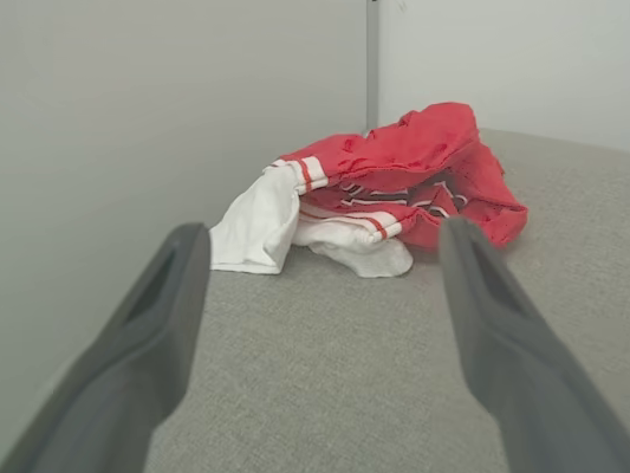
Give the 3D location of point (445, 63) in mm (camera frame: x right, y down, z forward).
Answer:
(181, -243, 786)

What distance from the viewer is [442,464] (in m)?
0.25

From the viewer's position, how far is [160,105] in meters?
0.58

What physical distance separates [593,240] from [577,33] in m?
0.40

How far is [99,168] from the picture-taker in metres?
0.55

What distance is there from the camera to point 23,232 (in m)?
0.51

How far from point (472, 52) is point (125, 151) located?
0.47 m

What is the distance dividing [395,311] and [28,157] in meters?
0.34

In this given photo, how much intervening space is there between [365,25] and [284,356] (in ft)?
1.99

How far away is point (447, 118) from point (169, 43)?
312mm

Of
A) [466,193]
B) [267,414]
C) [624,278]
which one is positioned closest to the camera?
[267,414]

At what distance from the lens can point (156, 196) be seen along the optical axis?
61.1 centimetres

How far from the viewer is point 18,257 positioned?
513mm

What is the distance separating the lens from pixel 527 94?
0.73 m

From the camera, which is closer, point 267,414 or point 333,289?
point 267,414

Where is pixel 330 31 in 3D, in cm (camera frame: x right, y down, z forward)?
(1.9, -26.9, 74.2)

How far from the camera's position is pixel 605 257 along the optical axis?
35.5 cm

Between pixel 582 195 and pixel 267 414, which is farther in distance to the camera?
pixel 582 195

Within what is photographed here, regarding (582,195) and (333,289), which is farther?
(582,195)

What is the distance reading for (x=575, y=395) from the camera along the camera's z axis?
68 millimetres

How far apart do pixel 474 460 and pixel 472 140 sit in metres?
0.20

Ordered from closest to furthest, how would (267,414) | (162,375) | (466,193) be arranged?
(162,375) < (267,414) < (466,193)

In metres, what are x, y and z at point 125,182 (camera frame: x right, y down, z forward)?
(-0.185, -0.054, 0.577)
